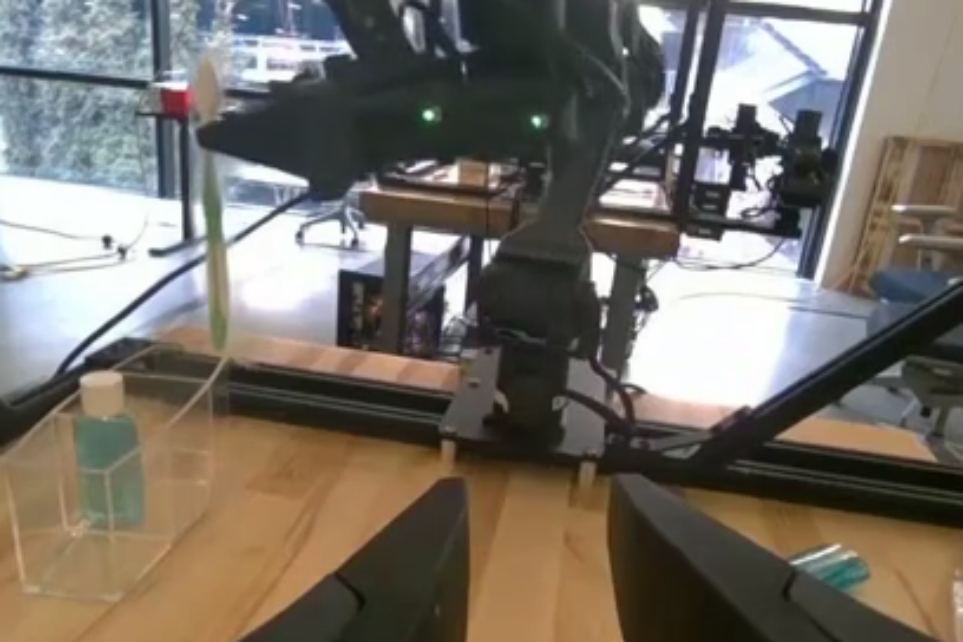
<question>From this vantage point, how far off is the small blue bottle at <107, 444>?</question>
<answer>42.8 centimetres.</answer>
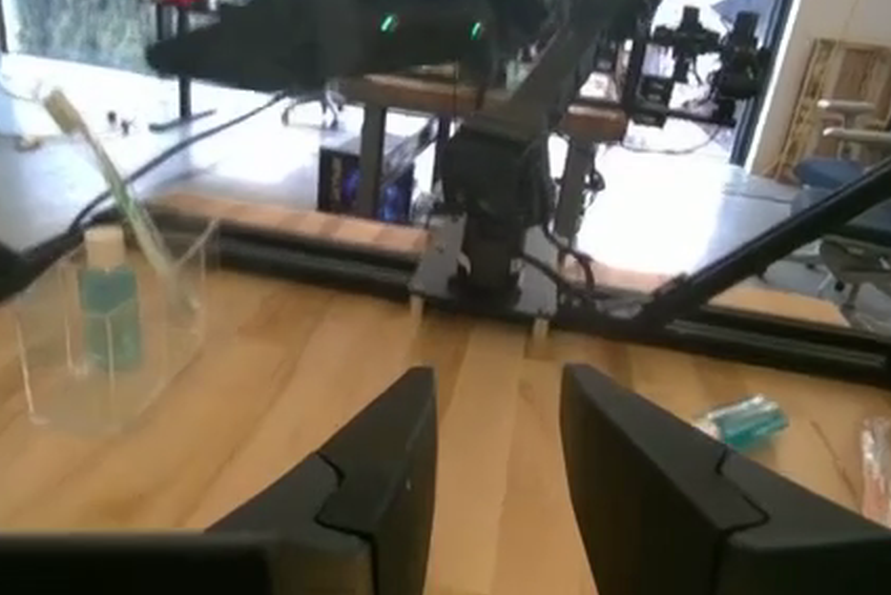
<question>From this vantage point, how far off is the small blue bottle at <110, 291>?</question>
<answer>42.1 centimetres.</answer>
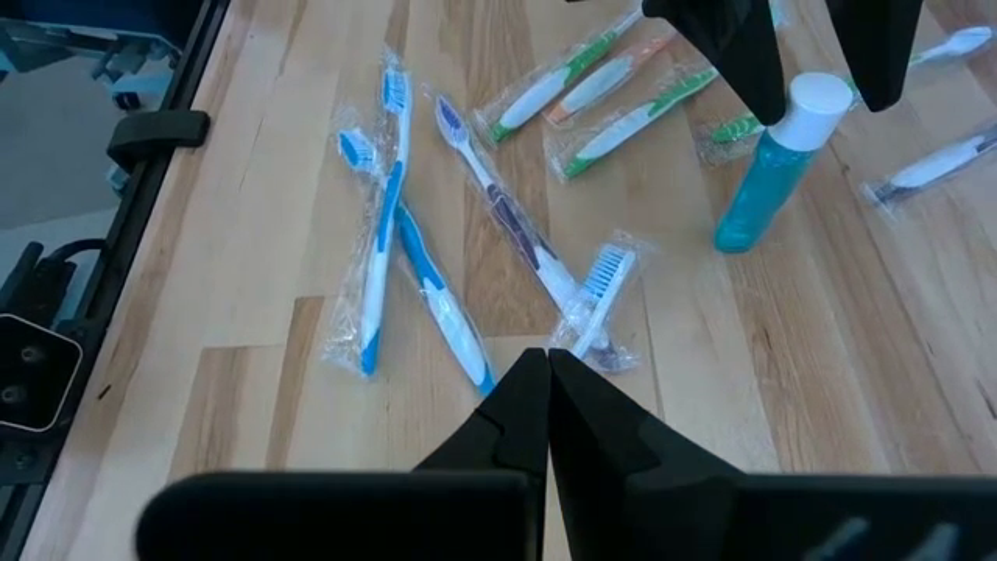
<question>From this vantage point, how far off is the white cap at <821, 98>?</question>
<answer>18.4 centimetres.</answer>
